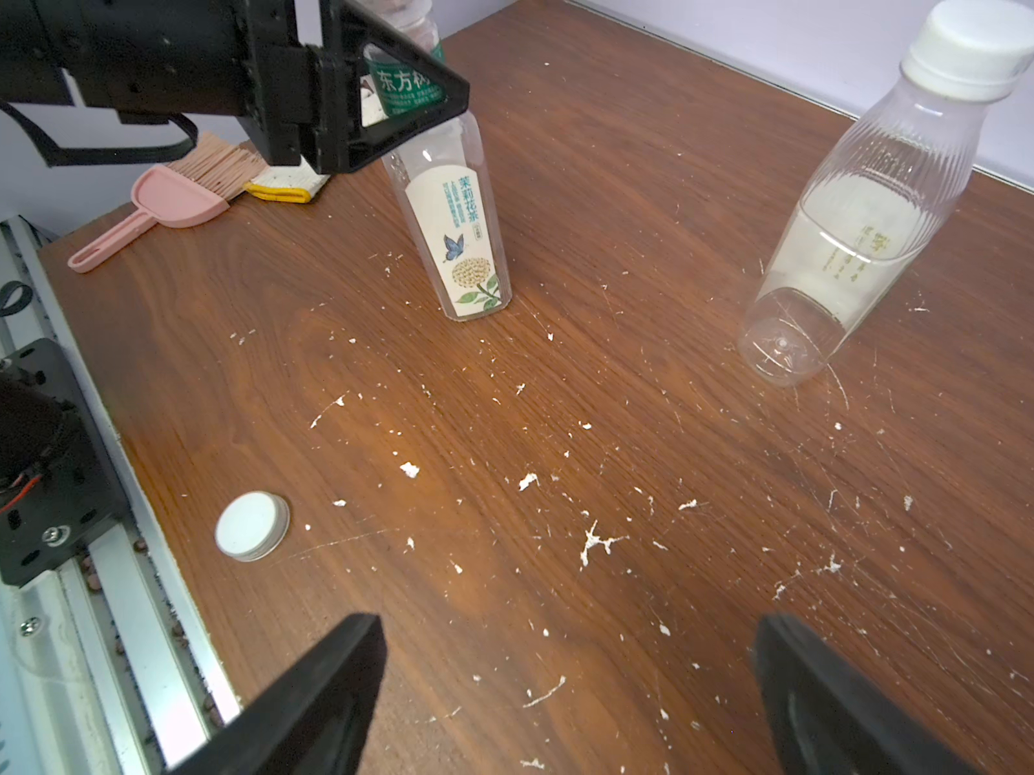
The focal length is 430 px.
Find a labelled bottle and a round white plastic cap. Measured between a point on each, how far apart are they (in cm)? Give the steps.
Labelled bottle: pixel (884, 189), depth: about 20.0 cm
Round white plastic cap: pixel (251, 531), depth: about 28.4 cm
Difference across the image: about 39.1 cm
Depth difference = 28.4 - 20.0 = 8.4 cm
Straight-line distance = sqrt(difference across the image^2 + depth difference^2) = sqrt(39.1^2 + 8.4^2) = 40.0 cm
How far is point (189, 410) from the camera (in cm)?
34.1
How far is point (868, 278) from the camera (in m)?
0.23
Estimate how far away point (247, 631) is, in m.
0.26
